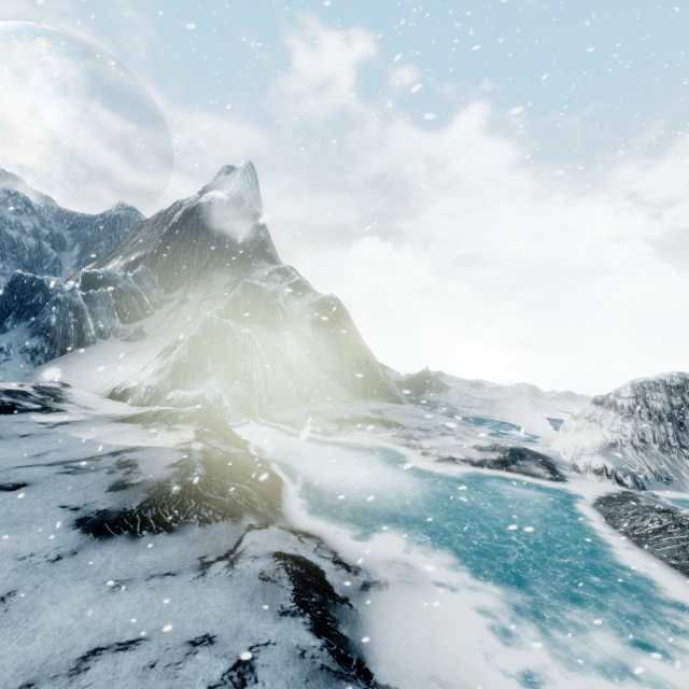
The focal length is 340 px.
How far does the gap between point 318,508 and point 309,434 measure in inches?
318

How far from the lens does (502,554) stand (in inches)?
321

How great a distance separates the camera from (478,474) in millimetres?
13961

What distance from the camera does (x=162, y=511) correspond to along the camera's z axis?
279 inches

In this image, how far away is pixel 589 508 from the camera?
438 inches

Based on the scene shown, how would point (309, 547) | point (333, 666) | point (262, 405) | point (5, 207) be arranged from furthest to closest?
point (5, 207) → point (262, 405) → point (309, 547) → point (333, 666)

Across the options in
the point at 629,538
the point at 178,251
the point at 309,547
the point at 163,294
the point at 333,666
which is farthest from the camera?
the point at 178,251

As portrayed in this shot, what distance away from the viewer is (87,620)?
446 cm

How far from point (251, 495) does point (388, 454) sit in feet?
27.8

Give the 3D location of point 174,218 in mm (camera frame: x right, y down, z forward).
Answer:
(-22041, -16443, 44781)

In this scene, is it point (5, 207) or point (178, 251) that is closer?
point (178, 251)

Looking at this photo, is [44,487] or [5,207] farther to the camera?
[5,207]

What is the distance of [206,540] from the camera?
669cm

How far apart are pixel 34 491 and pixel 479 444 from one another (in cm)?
1661

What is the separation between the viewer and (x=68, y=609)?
15.2 ft

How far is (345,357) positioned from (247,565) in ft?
89.7

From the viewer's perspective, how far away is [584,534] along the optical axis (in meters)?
9.59

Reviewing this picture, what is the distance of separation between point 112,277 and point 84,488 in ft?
106

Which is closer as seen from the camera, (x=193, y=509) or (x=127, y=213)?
(x=193, y=509)

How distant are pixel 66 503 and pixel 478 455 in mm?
14560

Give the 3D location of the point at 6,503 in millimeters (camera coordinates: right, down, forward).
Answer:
(-6689, 3147, 6828)

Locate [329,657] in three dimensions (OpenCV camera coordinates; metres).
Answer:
(-0.18, 3.91, 4.30)

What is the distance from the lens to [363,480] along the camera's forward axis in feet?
40.4
